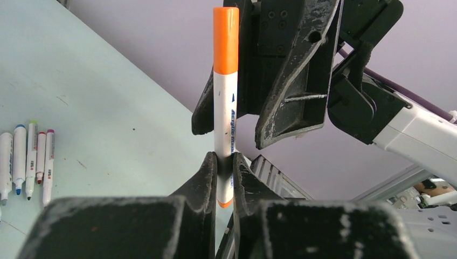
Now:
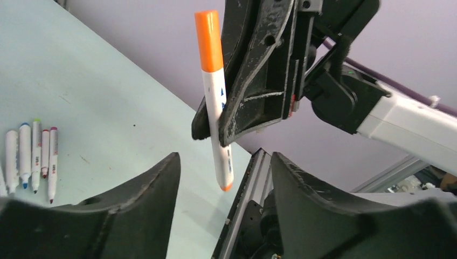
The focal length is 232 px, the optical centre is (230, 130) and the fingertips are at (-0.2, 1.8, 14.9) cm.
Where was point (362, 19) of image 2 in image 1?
[384, 25]
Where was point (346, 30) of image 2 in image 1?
[367, 36]
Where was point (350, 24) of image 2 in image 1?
[371, 30]
